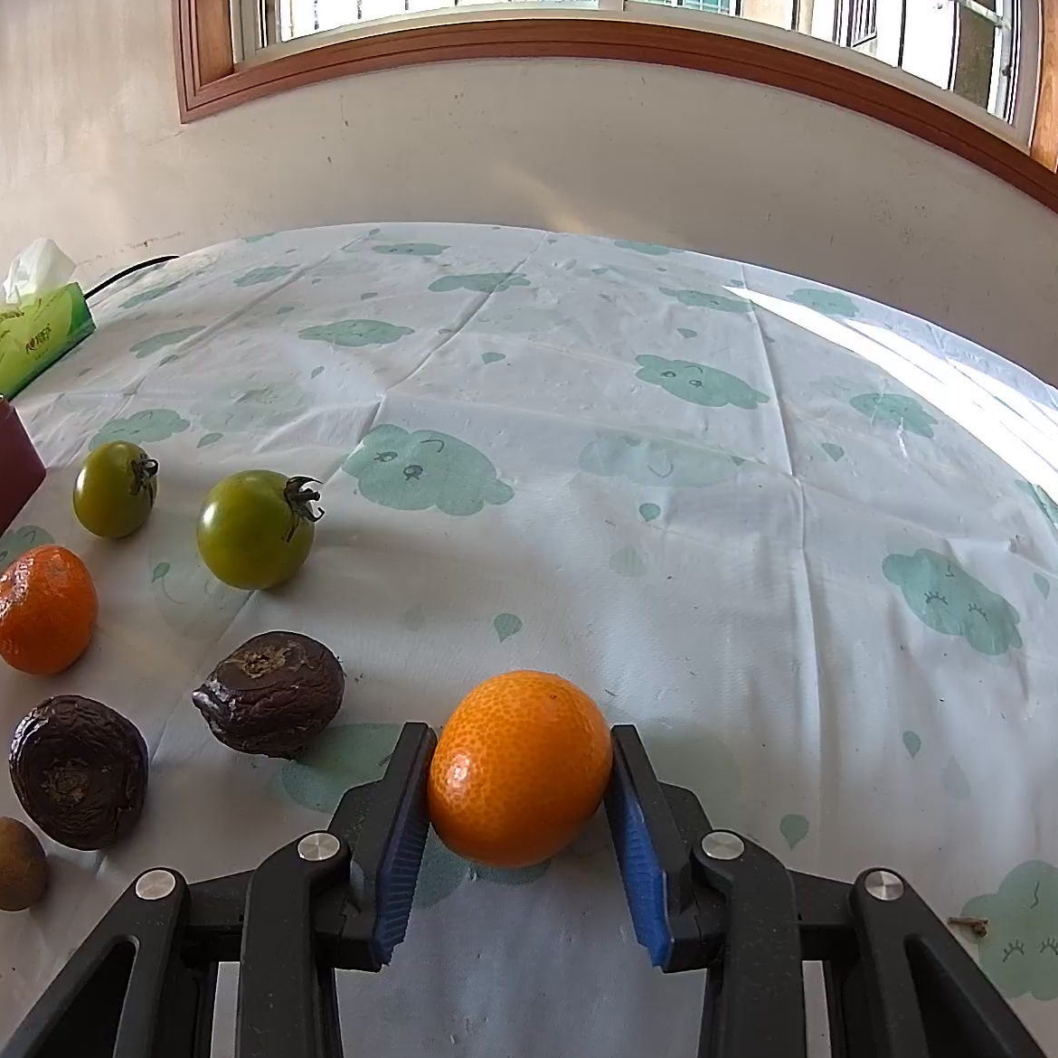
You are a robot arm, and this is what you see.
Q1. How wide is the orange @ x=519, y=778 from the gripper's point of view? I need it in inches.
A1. Approximately 1.3 inches.

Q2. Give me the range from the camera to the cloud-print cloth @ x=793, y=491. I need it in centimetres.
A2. Around 19.3 centimetres.

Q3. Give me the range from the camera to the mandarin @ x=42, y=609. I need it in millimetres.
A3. The mandarin @ x=42, y=609 sits about 121 millimetres away.

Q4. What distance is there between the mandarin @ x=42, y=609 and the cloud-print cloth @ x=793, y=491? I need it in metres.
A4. approx 0.261 metres

